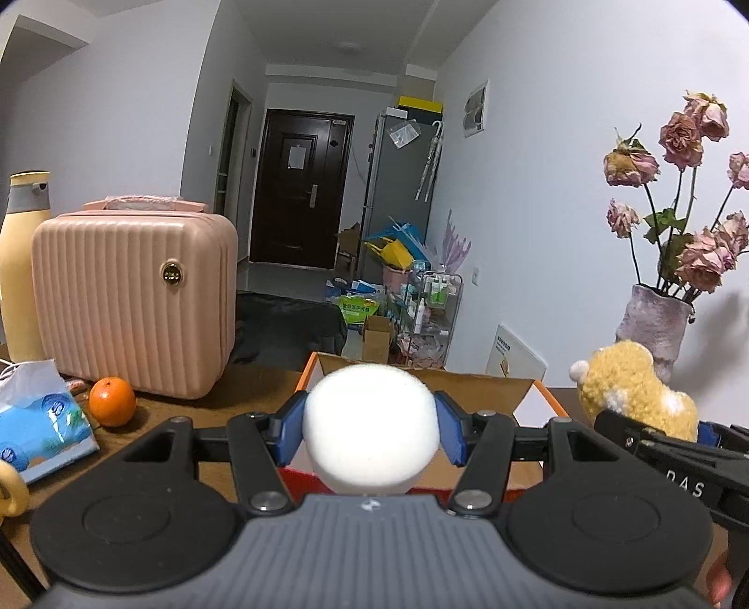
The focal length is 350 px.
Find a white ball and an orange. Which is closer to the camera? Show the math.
White ball: pixel (371, 427), depth: about 12.3 cm
Orange: pixel (113, 402), depth: about 31.2 cm
Depths: 12.3 < 31.2
Closer to the camera: white ball
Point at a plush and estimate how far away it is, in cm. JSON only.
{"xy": [635, 389], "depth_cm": 15.7}
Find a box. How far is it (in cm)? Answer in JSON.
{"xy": [496, 389], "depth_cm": 47.9}
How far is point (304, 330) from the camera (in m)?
1.209
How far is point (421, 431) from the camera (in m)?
0.125
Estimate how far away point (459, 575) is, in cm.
4.0
